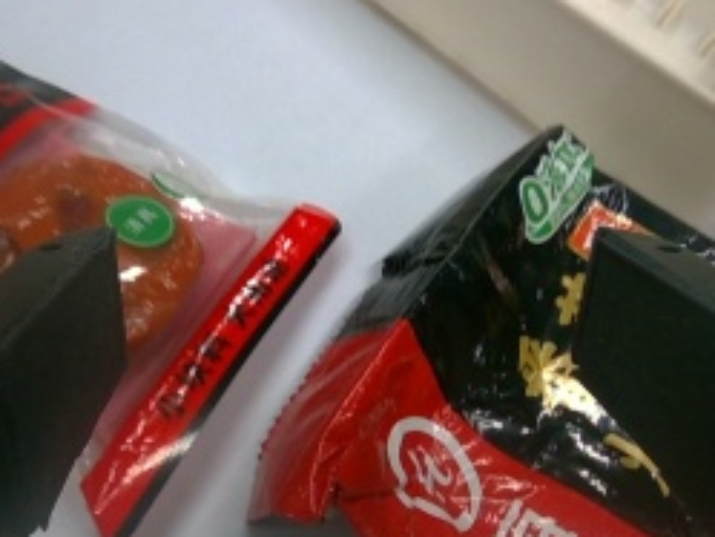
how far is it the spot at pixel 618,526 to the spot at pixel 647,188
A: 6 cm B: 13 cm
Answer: B
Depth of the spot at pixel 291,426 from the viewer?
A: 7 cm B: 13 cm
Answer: B
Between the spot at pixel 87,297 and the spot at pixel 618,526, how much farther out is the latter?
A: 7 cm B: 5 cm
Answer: B
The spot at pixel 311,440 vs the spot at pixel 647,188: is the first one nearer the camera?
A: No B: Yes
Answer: B
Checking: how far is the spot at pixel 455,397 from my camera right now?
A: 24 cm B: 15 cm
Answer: B
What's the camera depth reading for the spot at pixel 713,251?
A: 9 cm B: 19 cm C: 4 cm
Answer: B
